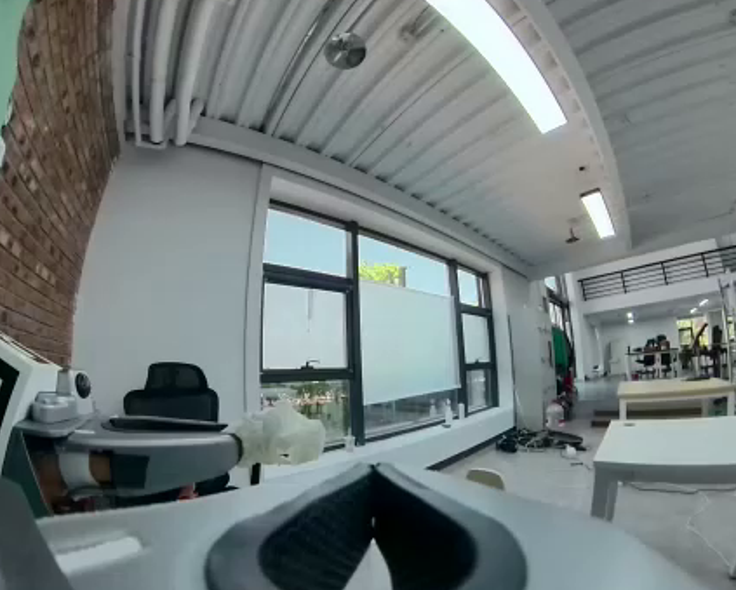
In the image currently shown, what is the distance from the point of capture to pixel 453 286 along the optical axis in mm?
3525

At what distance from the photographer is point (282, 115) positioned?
1.74 m

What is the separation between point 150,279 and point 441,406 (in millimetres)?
3124

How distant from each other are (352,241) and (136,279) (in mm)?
1835

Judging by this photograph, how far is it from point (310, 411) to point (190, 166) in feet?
6.86

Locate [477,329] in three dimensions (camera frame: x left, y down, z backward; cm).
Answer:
(-163.3, 49.2, -369.0)

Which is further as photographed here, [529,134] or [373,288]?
[373,288]

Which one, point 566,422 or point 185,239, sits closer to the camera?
point 185,239

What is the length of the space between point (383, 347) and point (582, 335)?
16.003 feet

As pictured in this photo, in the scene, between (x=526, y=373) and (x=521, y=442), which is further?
(x=526, y=373)

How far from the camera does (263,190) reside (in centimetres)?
188.6

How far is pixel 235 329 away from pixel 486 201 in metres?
2.79

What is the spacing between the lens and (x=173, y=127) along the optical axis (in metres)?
1.32

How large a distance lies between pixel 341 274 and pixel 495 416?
2696 mm

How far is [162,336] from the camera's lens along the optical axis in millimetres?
1297

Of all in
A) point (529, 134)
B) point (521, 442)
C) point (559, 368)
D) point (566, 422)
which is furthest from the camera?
point (559, 368)

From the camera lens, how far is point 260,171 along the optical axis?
1.93 m

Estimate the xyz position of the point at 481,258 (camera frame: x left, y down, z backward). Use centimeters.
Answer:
(-161.4, -55.4, -360.8)

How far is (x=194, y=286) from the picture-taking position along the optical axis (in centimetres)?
147.5

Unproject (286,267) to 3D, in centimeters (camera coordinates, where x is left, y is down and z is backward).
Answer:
(66.5, -23.5, -211.2)

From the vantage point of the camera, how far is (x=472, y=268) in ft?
13.04

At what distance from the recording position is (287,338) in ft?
6.68

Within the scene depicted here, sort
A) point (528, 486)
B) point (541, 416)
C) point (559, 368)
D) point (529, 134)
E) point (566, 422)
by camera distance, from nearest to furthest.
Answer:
point (528, 486) → point (529, 134) → point (541, 416) → point (566, 422) → point (559, 368)
